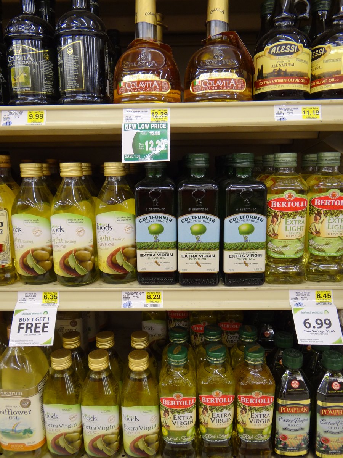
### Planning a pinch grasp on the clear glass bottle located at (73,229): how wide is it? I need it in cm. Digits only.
8.3

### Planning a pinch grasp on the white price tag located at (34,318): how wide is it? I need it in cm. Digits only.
8.2

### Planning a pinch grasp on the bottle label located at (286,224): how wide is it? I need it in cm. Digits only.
7.3

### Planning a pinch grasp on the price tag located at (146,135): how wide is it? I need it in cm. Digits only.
8.6

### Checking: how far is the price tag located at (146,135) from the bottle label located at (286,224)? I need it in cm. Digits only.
31.2

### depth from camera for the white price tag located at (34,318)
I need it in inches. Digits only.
30.3

